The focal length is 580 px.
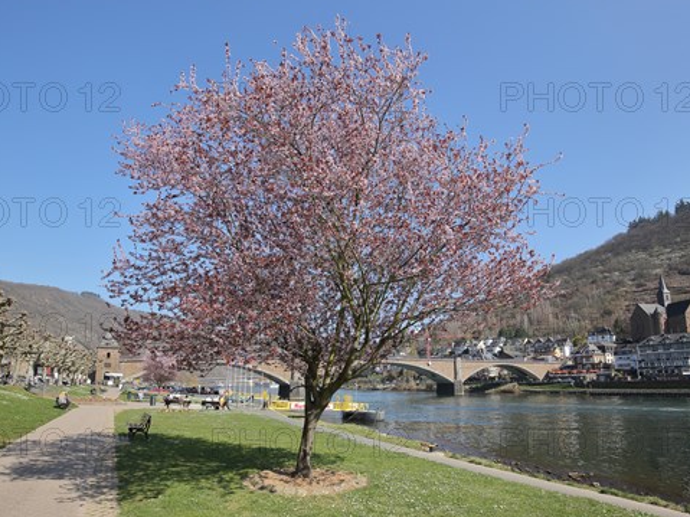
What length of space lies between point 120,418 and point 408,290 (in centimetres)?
2703

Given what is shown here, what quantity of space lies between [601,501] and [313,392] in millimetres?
8297

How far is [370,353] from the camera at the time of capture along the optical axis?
1709 centimetres

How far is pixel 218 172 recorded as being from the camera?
15155mm

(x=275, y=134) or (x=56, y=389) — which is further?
(x=56, y=389)

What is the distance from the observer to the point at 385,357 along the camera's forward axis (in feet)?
58.1

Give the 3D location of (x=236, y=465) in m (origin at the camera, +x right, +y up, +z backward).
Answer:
(-3.26, -6.26, -17.62)

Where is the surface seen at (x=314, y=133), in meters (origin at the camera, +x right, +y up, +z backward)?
(-0.77, 3.22, -14.84)

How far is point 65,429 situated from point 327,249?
2029cm

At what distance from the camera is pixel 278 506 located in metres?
12.7

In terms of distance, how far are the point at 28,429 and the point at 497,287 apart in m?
22.3

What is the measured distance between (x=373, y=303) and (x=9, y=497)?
9.63 meters

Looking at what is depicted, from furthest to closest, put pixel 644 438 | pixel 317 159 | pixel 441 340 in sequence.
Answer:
pixel 644 438 > pixel 441 340 > pixel 317 159

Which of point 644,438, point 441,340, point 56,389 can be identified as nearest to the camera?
point 441,340

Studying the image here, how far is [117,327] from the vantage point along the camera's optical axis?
17512mm

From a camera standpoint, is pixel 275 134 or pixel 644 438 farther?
pixel 644 438

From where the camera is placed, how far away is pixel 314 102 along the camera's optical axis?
14857mm

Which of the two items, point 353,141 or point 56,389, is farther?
point 56,389

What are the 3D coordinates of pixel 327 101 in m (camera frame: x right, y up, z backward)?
(-0.45, 4.12, -15.12)

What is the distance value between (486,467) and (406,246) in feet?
40.4

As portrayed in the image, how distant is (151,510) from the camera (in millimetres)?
12070

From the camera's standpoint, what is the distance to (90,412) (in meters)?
40.4

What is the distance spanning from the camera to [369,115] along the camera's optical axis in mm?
15348
